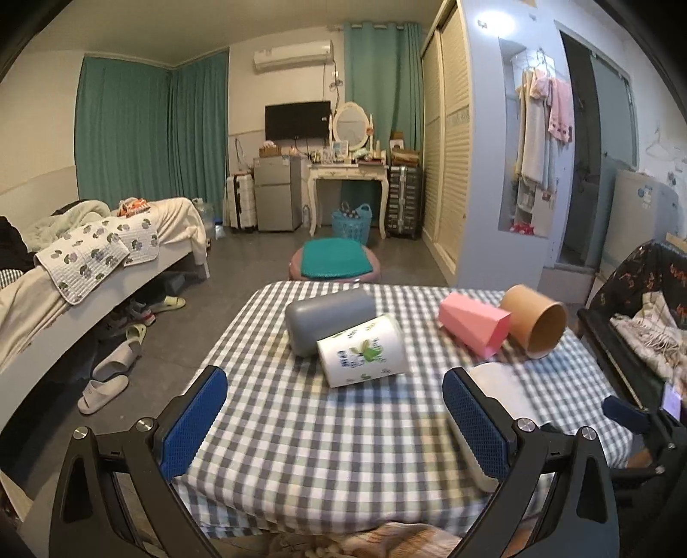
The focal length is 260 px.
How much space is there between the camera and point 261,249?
226.1 centimetres

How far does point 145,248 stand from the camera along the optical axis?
1.065 meters

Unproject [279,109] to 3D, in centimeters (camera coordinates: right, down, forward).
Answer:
(-58.5, -199.7, 230.9)

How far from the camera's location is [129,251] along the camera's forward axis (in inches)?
37.80

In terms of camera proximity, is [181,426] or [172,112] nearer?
[181,426]

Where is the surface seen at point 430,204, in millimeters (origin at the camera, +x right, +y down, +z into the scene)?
(866, -800, 2159)

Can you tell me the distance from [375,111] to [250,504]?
9.690 feet

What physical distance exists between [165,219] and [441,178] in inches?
75.70

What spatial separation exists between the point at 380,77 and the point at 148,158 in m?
2.813

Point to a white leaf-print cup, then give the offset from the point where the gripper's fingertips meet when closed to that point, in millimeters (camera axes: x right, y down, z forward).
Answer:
[365,350], offset (31, 20, 122)

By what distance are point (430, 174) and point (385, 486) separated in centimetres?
244.2

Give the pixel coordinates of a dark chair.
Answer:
[621, 292]

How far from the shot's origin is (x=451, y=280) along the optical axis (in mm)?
1523

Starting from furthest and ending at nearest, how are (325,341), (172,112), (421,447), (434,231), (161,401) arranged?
(172,112) → (434,231) → (161,401) → (325,341) → (421,447)

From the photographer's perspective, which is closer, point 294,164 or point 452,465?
point 452,465

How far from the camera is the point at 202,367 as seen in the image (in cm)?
29.8

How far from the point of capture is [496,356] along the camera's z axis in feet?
0.987

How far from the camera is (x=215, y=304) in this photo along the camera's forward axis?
1.421 metres

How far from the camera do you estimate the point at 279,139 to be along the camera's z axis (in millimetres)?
2485
